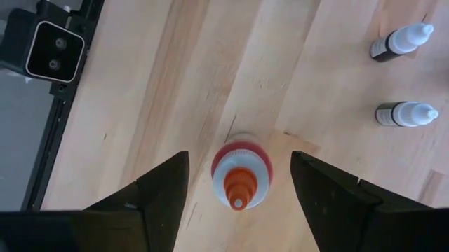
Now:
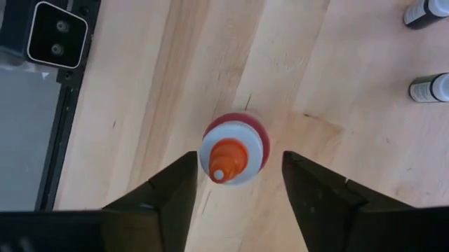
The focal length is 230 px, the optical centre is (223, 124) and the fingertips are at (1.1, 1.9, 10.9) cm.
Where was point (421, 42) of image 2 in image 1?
[384, 73]
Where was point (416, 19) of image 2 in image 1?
[380, 54]
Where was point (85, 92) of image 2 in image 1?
[77, 104]
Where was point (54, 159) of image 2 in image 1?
[42, 169]
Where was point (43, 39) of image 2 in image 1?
[41, 55]
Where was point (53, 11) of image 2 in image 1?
[53, 29]
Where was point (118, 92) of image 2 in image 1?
[110, 105]
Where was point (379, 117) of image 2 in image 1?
[350, 137]
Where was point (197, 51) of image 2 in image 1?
[188, 71]
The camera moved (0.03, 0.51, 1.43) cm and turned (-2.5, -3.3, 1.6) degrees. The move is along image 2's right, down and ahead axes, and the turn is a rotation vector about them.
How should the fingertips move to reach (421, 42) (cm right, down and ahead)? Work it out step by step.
Match in image 1: (384, 73)
Lens distortion: small
Without the rotation = (384, 73) rotated by (2.5, 3.3, -1.6) degrees = (405, 55)
Disparity in x = 405 - 421 = -16 px
Pixels from centre = 405 - 223 = 182 px
Depth = (focal length · move right - pixels from centre · move ahead) / disparity = (230 · 0.03 - 182 · 1.43) / (-16) = (6.9 - 260.26) / (-16) = -253.36 / (-16) = 15.8 cm
Right of the camera ≈ 13.8 cm
Down from the camera ≈ -5.7 cm
Offset = (right, down, depth) - fingertips = (13.8, -5.7, 15.8) - (1.1, 1.9, 10.9) = (12.7, -7.6, 4.9) cm
If I closed now, would that point be between the fingertips? no
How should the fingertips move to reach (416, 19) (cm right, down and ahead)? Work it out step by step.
Match in image 1: (380, 54)
Lens distortion: small
Without the rotation = (380, 54) rotated by (2.5, 3.3, -1.6) degrees = (401, 35)
Disparity in y = 35 - 19 = 16 px
Pixels from centre = 35 - 124 = -89 px
Depth = (focal length · move down - pixels from centre · move ahead) / disparity = (230 · 0.51 - (-89) · 1.43) / 16 = (117.3 - (-127.27)) / 16 = 244.57 / 16 = 15.3 cm
Right of the camera ≈ 13.1 cm
Down from the camera ≈ -7.0 cm
Offset = (right, down, depth) - fingertips = (13.1, -7.0, 15.3) - (1.1, 1.9, 10.9) = (12.0, -8.9, 4.4) cm
If I closed now, would that point be between the fingertips? no
